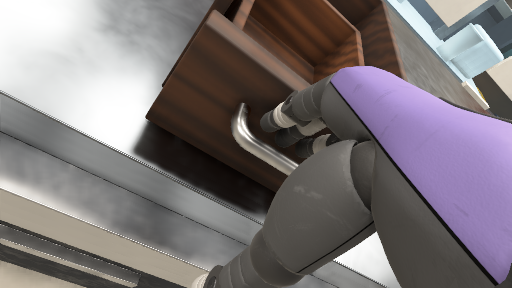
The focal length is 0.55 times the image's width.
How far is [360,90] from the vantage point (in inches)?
3.92

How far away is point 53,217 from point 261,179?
0.175 metres

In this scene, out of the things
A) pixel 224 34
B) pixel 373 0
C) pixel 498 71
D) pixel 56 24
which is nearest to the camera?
pixel 224 34

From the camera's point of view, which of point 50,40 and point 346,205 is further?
point 50,40

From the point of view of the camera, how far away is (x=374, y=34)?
384mm

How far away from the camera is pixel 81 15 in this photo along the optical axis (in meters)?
0.253

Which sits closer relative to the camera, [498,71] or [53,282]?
[53,282]

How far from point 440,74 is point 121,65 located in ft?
3.978

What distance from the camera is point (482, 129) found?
60mm

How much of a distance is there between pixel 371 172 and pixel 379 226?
1.4 cm

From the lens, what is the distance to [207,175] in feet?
0.836

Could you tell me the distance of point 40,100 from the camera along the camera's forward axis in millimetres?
200

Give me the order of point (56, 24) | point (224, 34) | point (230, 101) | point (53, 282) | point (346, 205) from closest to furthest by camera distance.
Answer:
1. point (346, 205)
2. point (224, 34)
3. point (230, 101)
4. point (56, 24)
5. point (53, 282)

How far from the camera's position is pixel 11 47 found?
0.205 meters

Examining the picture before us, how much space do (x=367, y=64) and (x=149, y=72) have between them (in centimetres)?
25.7

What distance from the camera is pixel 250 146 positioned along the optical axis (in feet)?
0.640

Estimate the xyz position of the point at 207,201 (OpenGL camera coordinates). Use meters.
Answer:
(-0.042, -0.050, -0.250)

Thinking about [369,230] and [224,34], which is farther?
[224,34]

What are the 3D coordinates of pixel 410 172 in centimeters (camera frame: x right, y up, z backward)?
(3.4, -0.6, -6.3)

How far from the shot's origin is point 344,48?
0.394 metres

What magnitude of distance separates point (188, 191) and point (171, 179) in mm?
19

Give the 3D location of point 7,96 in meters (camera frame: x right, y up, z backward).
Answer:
(-0.163, 0.031, -0.190)

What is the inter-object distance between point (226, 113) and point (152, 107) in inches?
2.40
